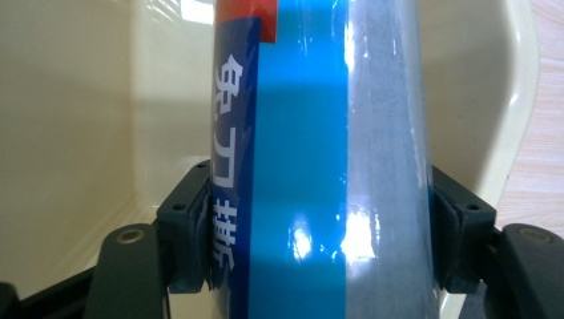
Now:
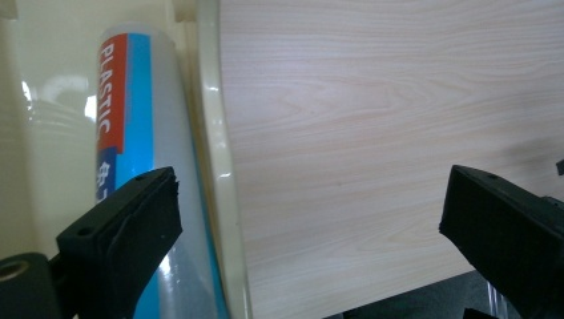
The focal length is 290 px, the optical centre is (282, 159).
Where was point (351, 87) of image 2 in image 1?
[544, 24]
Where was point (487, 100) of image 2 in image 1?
out of view
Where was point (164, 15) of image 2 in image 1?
out of view
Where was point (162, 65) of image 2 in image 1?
out of view
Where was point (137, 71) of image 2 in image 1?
out of view
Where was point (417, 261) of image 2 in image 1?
hidden
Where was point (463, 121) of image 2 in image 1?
out of view
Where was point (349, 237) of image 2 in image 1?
hidden
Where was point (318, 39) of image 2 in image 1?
out of view
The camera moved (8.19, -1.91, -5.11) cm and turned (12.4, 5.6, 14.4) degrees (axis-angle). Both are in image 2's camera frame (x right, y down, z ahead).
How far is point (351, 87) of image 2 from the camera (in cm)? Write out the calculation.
Same point in image 1: (544, 24)
Lens distortion: small
With the camera's turn undone = (544, 24) rotated by (-12.4, -5.6, -14.4) degrees = (450, 53)
Disparity in x = 450 - 351 = 99 px
Pixels from centre = 450 - 282 = 168 px
Depth = (focal length * move right - pixels from centre * move ahead) / disparity = (290 * 8.19 - 168 * (-5.11)) / 99 = (2375.1 - (-858.48)) / 99 = 3233.58 / 99 = 32.7 cm
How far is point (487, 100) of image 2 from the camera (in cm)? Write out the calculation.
Same point in image 1: out of view, so can't triangulate
Estimated depth: about 38.4 cm
